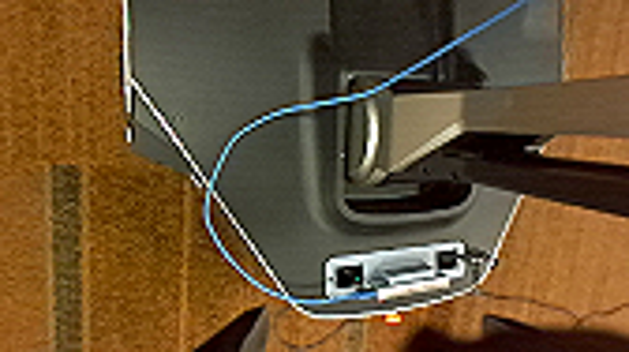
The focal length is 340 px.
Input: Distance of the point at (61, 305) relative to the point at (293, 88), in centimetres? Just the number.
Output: 61.8
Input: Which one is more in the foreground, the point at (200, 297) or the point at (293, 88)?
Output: point at (293, 88)
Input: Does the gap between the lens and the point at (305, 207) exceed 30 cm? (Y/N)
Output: Y.
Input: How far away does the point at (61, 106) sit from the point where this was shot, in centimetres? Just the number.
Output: 59.4
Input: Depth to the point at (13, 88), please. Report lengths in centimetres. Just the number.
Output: 57.0
